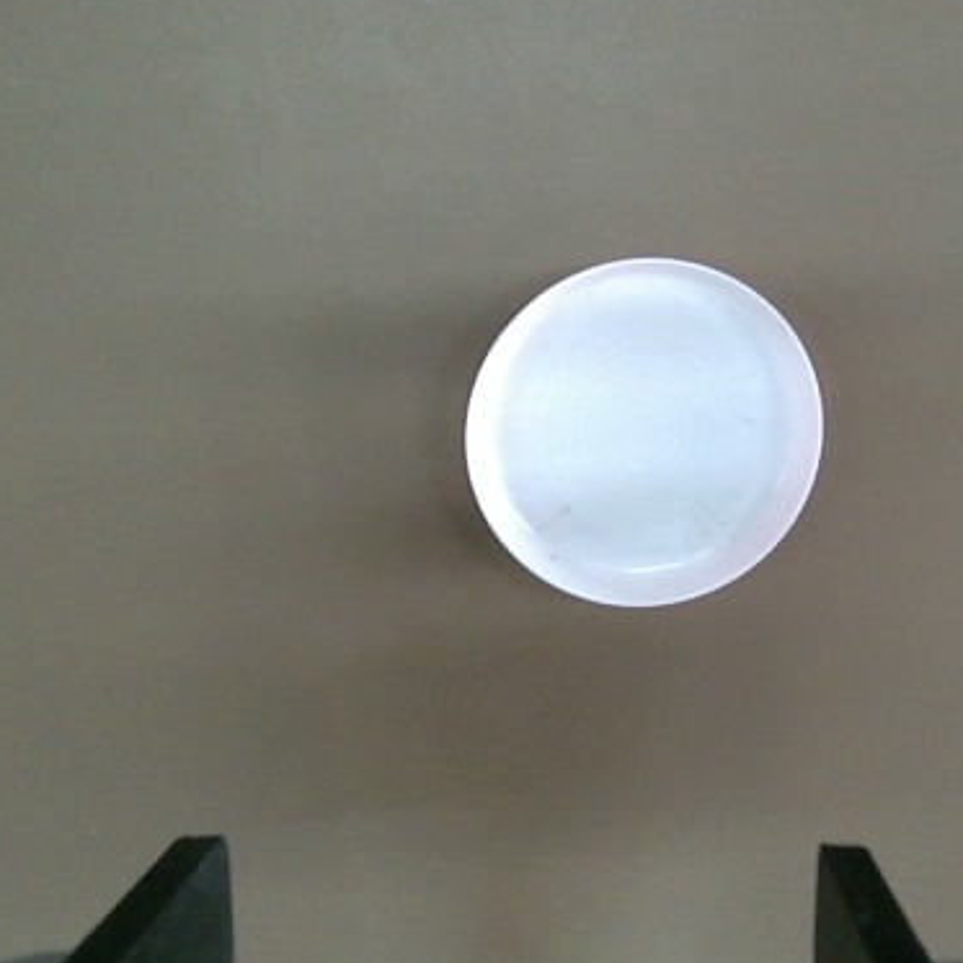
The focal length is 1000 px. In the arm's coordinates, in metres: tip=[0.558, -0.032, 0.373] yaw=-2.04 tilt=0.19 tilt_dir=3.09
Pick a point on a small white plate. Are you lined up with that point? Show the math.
Small white plate: at (646, 398)
Going straight down, the gripper lands at: (511, 413)
Offset right in the picture ≈ 0.070 m
Offset up in the picture ≈ 0.005 m
Picture right, in the arm's axes = (cos(yaw), sin(yaw)) = (cos(-2.04), sin(-2.04)) = (-0.452, -0.892)
Picture up, in the arm's axes = (-sin(yaw), cos(yaw)) = (0.892, -0.452)
Move = offset right * picture right + offset up * picture up = 0.070 * (-0.452, -0.892) + 0.005 * (0.892, -0.452) = (-0.027, -0.065) m
Target = tip + move = (0.558, -0.032) + (-0.027, -0.065) = (0.531, -0.097) m
Length of the move = sqrt((-0.027)^2 + (-0.065)^2) = 0.070 m
Lined up (within 0.02 m)? 0.070 >= 0.02, so no
